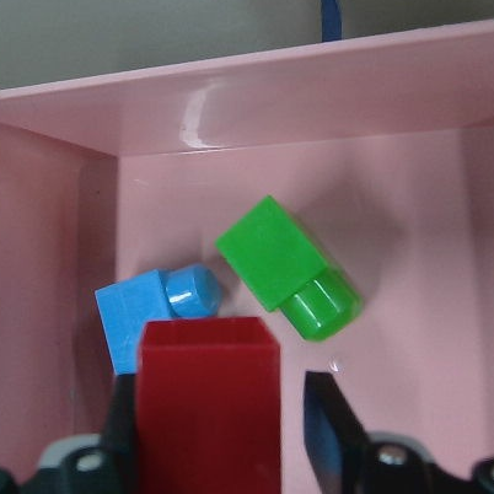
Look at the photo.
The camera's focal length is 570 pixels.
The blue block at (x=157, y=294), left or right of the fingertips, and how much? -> left: 23 mm
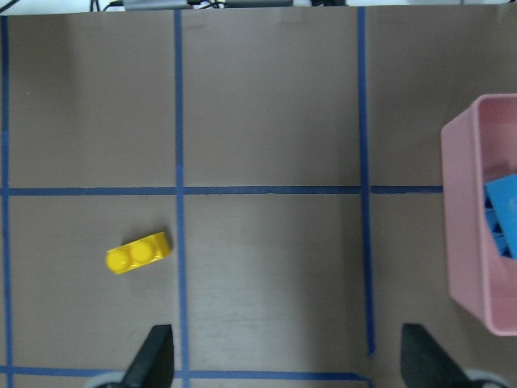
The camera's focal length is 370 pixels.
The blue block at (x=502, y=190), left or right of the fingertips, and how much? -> right: 268 mm
